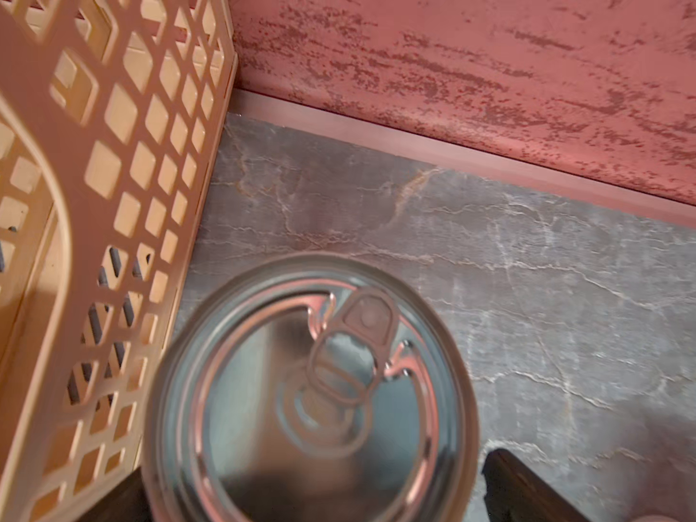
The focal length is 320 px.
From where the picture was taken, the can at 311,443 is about 0.09 meters away.
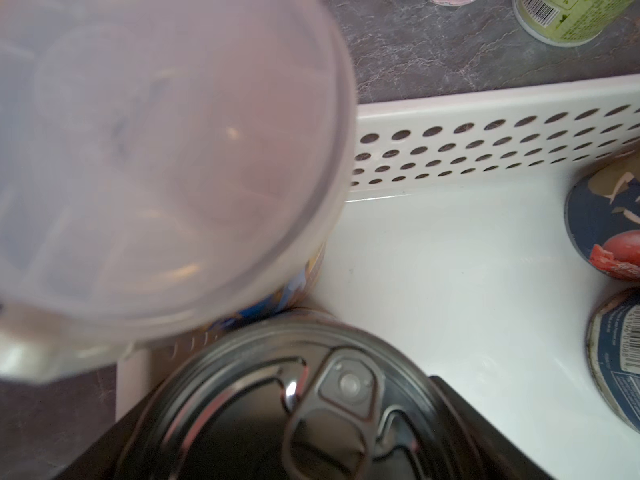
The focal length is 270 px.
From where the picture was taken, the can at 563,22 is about 0.20 meters away.
